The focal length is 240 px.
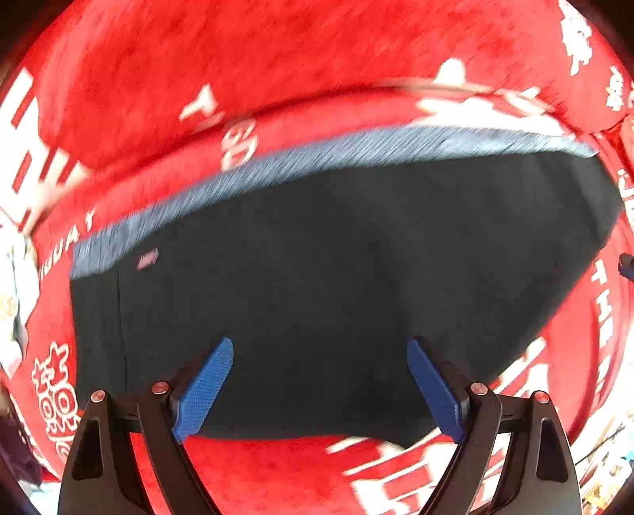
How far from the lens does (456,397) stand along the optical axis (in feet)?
0.206

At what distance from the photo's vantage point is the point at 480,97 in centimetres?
17.4

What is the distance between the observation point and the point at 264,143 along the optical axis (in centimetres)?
16.8

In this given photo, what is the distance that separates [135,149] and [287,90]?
16.3 cm

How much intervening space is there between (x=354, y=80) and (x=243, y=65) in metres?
0.100

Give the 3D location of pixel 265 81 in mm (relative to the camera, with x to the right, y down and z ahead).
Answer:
(-44, -155, 154)

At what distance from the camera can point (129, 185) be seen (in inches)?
6.77

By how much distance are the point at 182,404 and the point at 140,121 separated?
0.230 meters

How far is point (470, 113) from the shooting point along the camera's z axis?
0.166m

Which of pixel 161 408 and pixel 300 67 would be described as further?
pixel 300 67

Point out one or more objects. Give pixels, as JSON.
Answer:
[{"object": "red cloth", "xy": [198, 60]}, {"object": "blue-grey waistband", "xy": [356, 150]}]

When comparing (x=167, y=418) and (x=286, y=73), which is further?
(x=286, y=73)

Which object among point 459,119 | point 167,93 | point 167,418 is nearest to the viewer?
point 167,418

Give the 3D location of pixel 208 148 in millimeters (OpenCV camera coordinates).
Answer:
(-92, -101, 171)

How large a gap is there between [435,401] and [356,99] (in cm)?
21.9

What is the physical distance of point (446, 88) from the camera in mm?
177

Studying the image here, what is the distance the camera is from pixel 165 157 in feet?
0.577

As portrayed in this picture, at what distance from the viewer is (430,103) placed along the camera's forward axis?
169 mm
